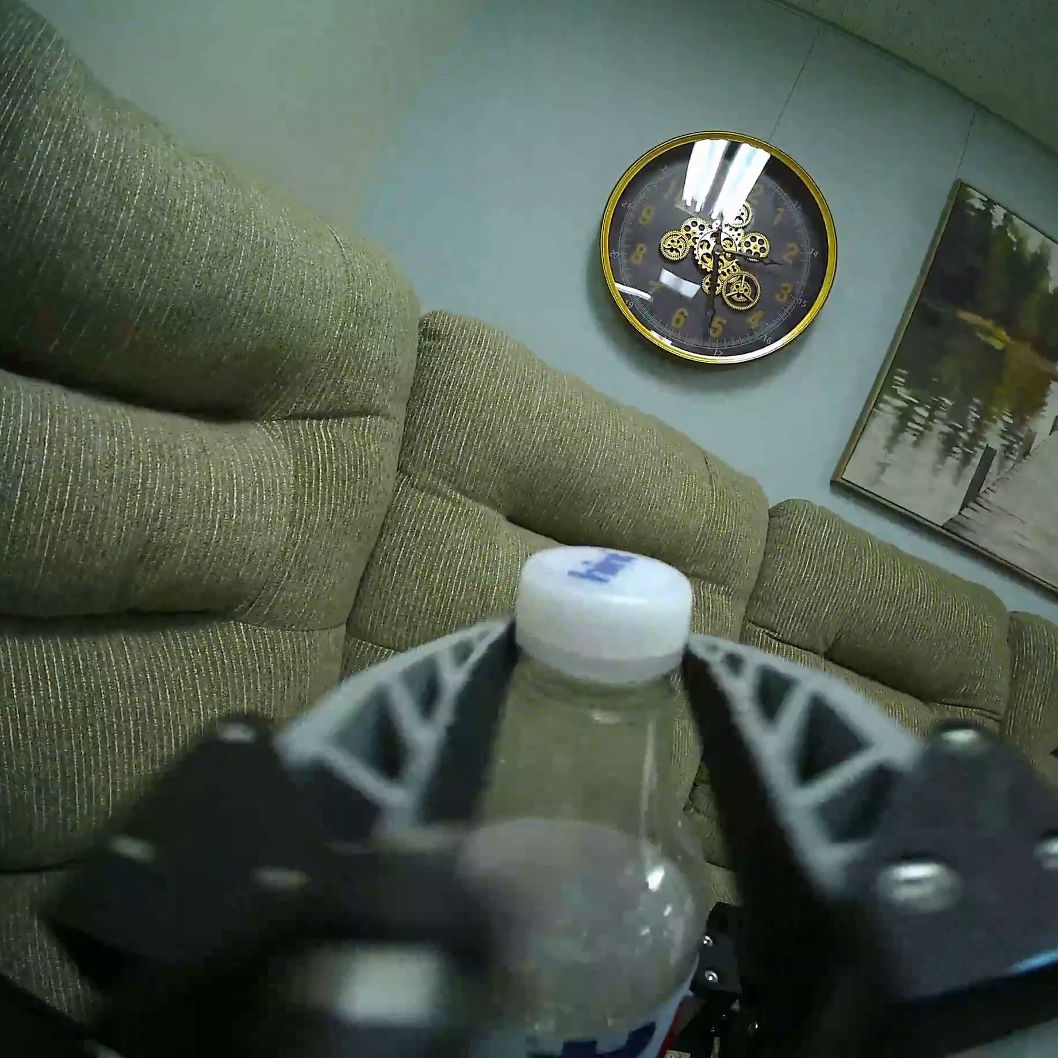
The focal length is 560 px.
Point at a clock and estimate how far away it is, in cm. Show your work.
Pixel: (718, 248)
Endpoints: (600, 248), (836, 248)
Apparent size = 836 − 600 = 236 px
Physical size ≈ 59.3 cm
Depth = focal length × physical size ÷ apparent size = 560 × 59.3 ÷ 236 = 140.7 cm
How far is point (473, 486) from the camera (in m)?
0.782
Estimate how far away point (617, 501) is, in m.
0.900
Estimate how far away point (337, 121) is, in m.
1.144
